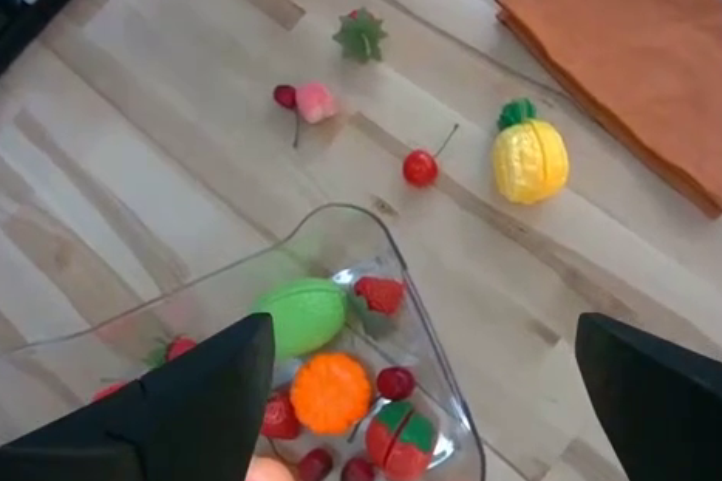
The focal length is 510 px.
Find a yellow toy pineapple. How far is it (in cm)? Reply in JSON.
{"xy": [529, 150], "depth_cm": 32.4}
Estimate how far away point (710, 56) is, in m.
0.354
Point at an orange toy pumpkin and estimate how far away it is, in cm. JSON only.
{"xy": [330, 387], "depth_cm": 31.3}
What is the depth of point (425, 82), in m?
0.395
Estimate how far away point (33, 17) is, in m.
0.451
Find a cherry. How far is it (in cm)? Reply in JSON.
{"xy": [396, 381], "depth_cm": 32.5}
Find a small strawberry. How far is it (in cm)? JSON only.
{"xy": [382, 289], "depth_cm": 34.1}
